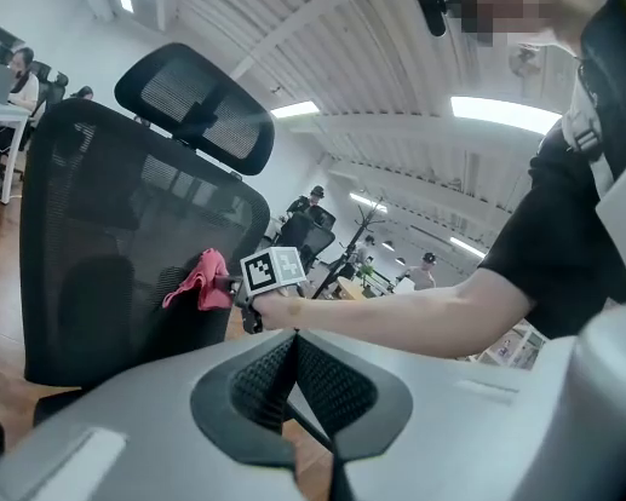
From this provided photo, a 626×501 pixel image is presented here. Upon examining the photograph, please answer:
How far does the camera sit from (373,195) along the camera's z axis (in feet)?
15.010

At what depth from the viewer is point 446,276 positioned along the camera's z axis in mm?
4222

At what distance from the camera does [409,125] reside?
1.874 meters

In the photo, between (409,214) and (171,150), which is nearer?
(171,150)

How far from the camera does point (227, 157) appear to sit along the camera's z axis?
1.121ft

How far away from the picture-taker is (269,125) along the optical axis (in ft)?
1.129

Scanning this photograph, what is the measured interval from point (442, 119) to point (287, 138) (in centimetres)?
307.1

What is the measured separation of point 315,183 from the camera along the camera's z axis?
457.0cm

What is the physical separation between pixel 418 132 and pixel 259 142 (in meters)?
2.310

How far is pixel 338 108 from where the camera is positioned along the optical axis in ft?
8.225

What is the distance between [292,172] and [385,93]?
272.7 centimetres

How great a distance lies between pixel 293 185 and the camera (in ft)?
13.977

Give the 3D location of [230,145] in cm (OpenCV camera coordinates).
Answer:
(-17.0, -22.3, 32.9)

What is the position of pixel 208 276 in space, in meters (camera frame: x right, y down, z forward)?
(-0.210, 0.055, 0.335)

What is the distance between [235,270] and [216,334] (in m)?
0.162

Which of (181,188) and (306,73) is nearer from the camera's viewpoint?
(181,188)

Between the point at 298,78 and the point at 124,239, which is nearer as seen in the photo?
the point at 124,239
